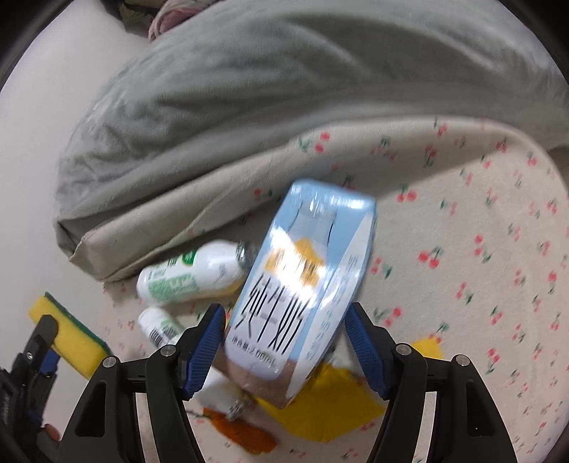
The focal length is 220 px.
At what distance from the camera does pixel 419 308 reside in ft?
0.381

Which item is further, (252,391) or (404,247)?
(404,247)

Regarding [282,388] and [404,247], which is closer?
[282,388]

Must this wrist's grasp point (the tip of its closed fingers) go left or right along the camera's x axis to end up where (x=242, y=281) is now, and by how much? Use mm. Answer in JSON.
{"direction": "left", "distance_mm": 29}

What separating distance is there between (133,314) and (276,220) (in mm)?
214

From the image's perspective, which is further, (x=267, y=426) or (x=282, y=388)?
(x=267, y=426)

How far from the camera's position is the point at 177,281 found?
14.0 cm

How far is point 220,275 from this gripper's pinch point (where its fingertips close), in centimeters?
4.7

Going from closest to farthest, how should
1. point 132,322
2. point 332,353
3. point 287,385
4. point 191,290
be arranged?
point 287,385 → point 332,353 → point 191,290 → point 132,322

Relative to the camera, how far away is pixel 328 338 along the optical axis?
0.313 feet

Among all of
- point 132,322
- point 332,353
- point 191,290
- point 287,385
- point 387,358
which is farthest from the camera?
point 132,322

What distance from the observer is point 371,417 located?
95 millimetres

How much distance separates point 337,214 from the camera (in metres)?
0.108

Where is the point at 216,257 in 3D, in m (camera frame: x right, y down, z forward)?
(-0.043, 0.004, 0.133)

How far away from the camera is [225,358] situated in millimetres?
100

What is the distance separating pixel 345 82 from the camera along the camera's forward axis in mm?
95

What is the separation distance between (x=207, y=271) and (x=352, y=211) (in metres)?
0.093

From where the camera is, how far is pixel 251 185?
0.395 feet

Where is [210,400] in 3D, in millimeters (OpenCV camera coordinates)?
(-51, 102, 118)

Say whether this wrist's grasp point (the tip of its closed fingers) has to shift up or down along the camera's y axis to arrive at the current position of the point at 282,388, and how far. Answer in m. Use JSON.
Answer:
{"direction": "down", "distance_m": 0.030}

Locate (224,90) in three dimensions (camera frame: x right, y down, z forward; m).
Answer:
(-0.034, -0.087, 0.093)

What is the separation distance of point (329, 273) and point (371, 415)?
0.299 feet

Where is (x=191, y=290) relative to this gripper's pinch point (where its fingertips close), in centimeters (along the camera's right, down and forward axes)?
(-6.5, -1.0, 0.9)

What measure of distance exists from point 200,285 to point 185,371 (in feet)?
0.250

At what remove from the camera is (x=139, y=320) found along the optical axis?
15.3 centimetres

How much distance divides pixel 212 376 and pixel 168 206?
11.5 cm

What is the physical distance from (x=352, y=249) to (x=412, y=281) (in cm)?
5.4
